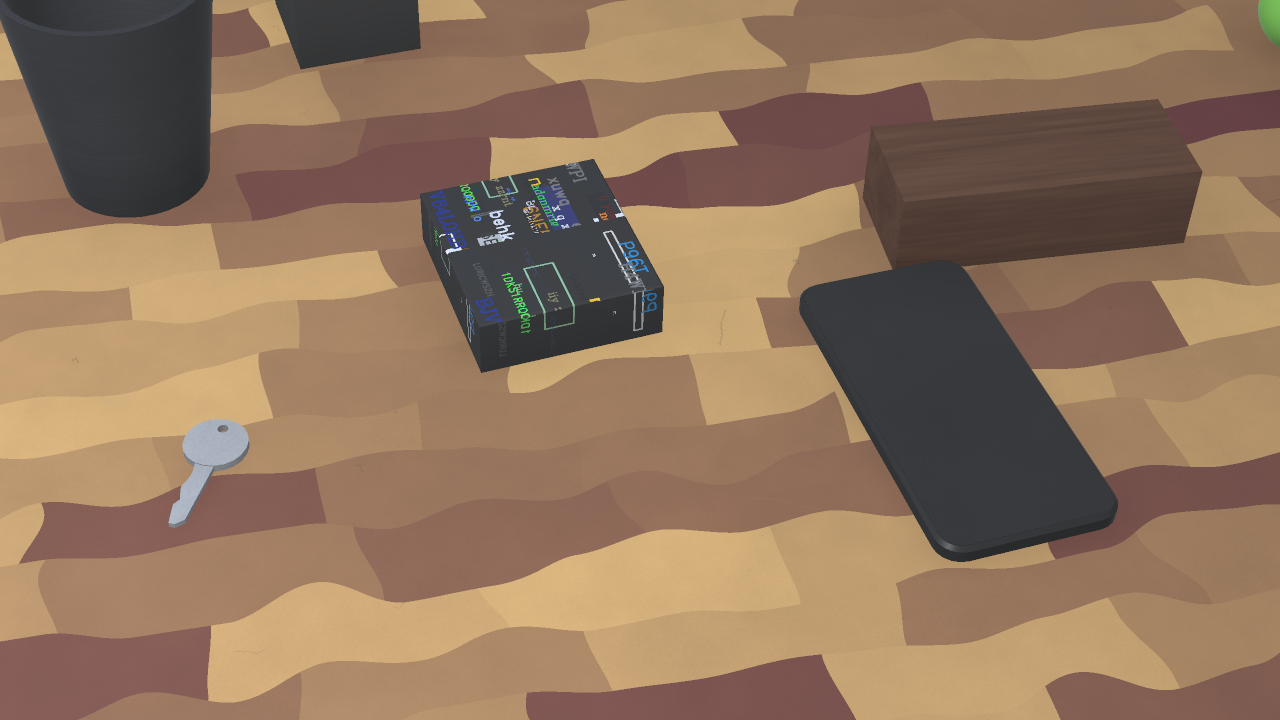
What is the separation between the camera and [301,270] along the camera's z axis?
842 millimetres

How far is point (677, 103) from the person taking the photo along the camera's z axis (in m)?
0.930

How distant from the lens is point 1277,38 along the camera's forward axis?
0.955m

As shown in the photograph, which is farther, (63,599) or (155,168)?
(155,168)

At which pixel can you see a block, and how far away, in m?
[1030, 184], 0.833 m

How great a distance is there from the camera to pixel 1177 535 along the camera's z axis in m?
0.748

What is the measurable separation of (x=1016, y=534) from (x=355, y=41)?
39.1cm

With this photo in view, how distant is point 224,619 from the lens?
0.710 meters

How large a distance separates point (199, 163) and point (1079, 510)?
1.265ft

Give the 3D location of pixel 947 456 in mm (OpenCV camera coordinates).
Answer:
(112, 35, 763)

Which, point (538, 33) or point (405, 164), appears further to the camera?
point (538, 33)

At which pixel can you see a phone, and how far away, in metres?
(956, 411), 0.780 metres

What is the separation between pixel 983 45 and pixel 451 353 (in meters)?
0.316

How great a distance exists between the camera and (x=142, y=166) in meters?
0.844

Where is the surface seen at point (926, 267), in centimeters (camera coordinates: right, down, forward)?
(11.5, -3.7, 84.0)

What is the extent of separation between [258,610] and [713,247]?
25.3 cm

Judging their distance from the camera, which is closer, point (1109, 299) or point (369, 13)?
point (1109, 299)

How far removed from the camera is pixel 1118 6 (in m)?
0.995

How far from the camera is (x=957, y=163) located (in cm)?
84.2
